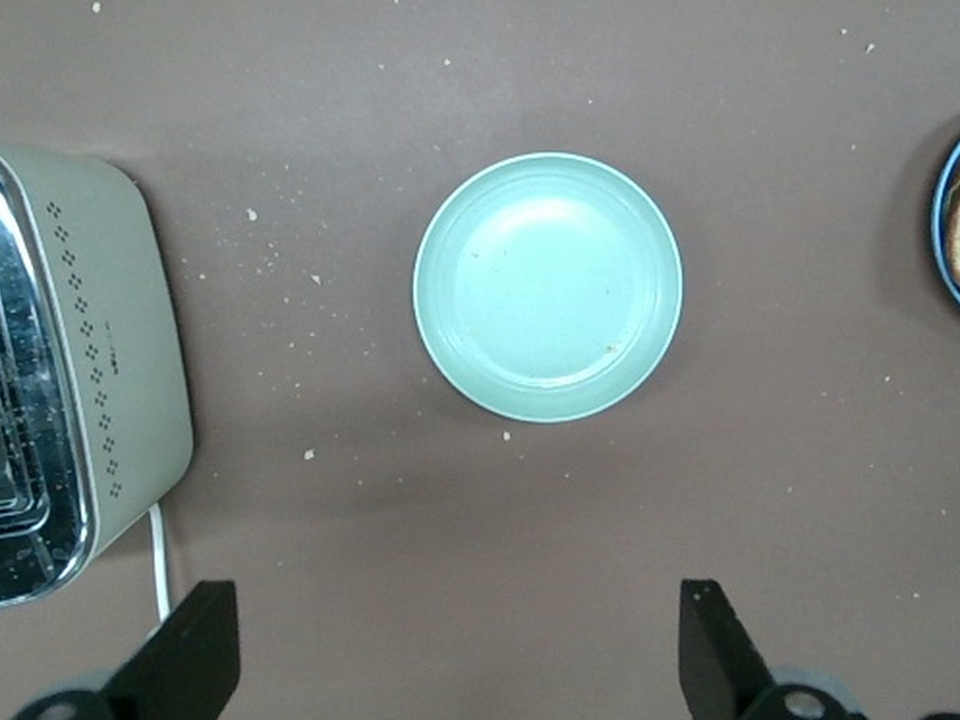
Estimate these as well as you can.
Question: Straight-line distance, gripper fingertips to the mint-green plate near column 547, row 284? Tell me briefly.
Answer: Close to 0.42 metres.

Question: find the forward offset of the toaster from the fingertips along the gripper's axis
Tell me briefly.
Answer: 0.21 metres more.

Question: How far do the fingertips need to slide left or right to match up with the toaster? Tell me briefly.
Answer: Looks like 0.23 metres left.

